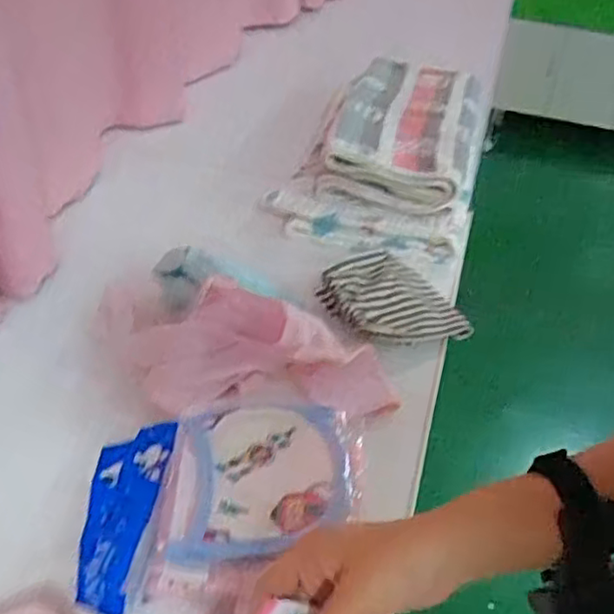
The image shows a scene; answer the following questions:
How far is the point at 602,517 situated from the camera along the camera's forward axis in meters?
0.37

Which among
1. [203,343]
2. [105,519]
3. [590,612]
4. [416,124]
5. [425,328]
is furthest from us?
[416,124]

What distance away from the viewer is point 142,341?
2.111 ft

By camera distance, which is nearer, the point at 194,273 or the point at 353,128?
the point at 194,273

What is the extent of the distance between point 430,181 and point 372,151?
8.5 cm

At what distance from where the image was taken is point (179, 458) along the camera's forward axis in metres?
0.52

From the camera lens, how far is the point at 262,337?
2.090ft

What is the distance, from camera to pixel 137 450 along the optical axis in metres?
0.56

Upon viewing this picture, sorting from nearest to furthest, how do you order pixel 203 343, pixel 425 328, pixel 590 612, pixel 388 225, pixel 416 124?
pixel 590 612 → pixel 203 343 → pixel 425 328 → pixel 388 225 → pixel 416 124

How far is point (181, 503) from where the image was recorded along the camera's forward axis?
1.571ft

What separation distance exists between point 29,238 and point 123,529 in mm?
383

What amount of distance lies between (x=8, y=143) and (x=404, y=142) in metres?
0.50

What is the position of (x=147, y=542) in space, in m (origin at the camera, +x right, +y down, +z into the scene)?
(-0.111, 0.166, 0.474)

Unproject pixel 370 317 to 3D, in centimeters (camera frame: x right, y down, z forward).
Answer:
(6.8, 1.1, 69.0)

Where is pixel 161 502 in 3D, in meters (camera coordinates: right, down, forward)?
(-0.106, 0.146, 0.500)

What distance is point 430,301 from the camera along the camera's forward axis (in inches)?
28.94

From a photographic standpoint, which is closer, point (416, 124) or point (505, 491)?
point (505, 491)

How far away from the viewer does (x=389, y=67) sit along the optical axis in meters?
1.09

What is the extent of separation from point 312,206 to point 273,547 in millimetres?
507

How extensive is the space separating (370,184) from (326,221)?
7.5 cm

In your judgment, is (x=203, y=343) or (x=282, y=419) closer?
(x=282, y=419)

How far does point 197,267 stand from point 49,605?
14.08 inches

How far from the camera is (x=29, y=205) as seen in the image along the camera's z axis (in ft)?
2.41
